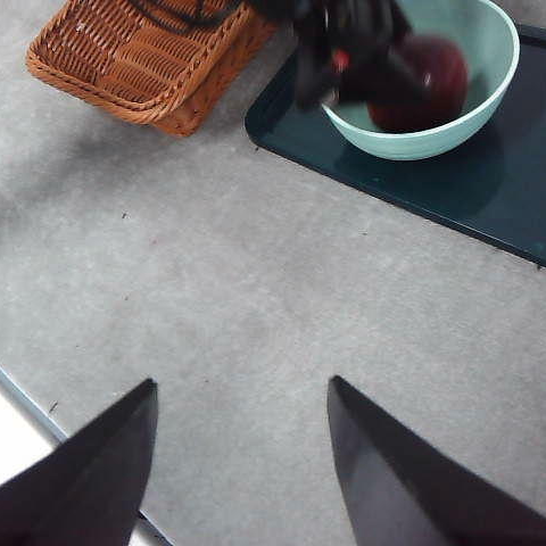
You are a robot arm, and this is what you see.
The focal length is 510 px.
Q: What three-part shift, in the hand's frame, reaches the dark tray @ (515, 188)? I need it in mm.
A: right 171, up 4, forward 213
Q: from the fingertips, is the pale teal ceramic bowl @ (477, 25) under 600 millimetres away
(Y/N)
A: Y
